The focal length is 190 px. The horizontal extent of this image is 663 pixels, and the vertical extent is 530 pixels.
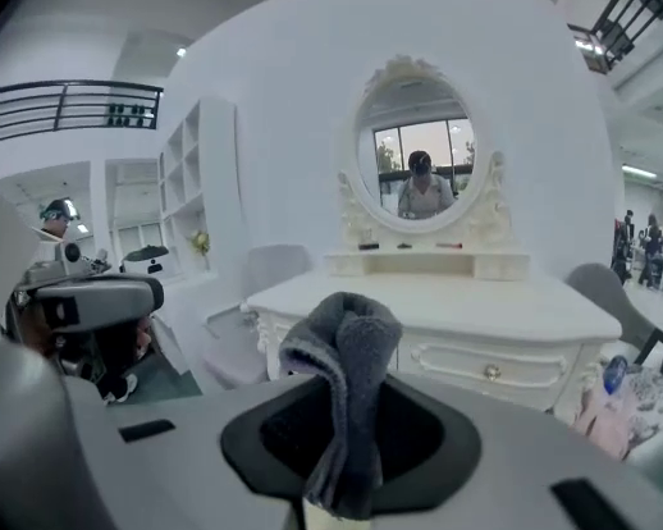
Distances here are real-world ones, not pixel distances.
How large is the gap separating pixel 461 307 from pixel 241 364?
34.58 inches

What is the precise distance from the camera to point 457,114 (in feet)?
1.663

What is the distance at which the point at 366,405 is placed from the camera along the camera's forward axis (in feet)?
0.267

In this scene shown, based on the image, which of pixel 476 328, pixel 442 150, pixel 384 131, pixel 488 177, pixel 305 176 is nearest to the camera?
pixel 476 328

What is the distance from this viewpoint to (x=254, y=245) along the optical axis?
1.201m

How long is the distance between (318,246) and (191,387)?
1429 millimetres

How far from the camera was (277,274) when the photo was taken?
1.095 meters

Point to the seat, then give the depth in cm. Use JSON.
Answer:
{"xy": [239, 353], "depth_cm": 84.5}

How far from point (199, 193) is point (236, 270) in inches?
20.27

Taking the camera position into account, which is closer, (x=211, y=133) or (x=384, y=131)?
(x=384, y=131)

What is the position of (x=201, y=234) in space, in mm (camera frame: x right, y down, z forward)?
(-984, -233, 1339)

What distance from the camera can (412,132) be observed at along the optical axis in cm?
61.5

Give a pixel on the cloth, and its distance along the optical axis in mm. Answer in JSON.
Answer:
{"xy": [347, 383], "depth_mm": 84}

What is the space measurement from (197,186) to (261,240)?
0.612 m

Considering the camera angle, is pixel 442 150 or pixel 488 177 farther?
pixel 442 150

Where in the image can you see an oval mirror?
(420, 165)

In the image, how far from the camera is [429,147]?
601 millimetres

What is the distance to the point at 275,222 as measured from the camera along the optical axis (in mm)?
1053

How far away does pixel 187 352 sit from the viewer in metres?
0.876

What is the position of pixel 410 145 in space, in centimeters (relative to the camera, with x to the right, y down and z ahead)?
(28.7, -46.1, 63.4)
